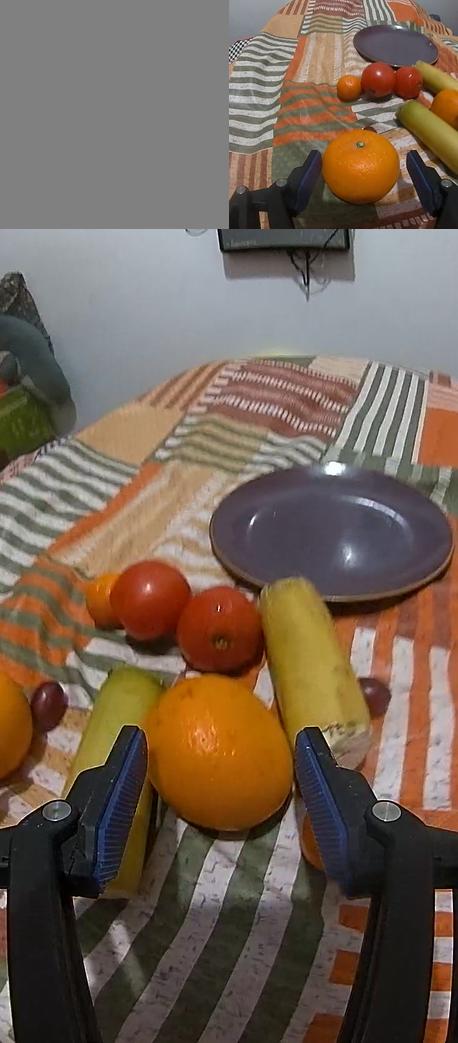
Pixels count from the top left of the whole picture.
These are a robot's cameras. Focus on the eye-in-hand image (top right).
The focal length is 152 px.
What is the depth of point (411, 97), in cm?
21.7
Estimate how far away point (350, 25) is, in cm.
38.2
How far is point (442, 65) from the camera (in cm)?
27.6
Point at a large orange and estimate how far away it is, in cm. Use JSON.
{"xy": [360, 166], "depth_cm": 10.4}
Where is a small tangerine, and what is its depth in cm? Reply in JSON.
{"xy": [349, 88], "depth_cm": 21.1}
